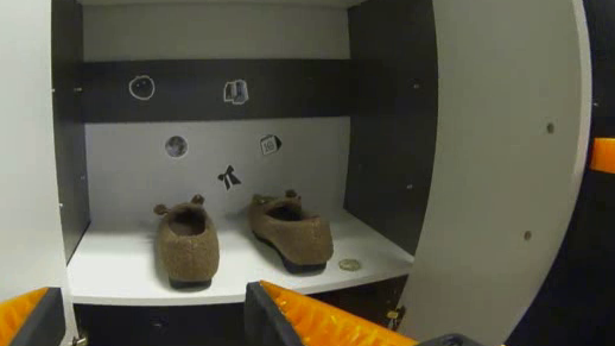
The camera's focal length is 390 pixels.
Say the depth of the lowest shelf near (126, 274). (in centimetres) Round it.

approximately 44 centimetres

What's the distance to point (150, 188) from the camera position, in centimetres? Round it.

approximately 62 centimetres

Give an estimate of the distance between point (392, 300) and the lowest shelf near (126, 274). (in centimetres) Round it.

approximately 40 centimetres

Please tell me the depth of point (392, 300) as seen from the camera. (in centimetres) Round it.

approximately 57 centimetres

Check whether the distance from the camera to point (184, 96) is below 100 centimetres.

yep

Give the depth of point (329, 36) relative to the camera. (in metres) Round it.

approximately 0.69 metres

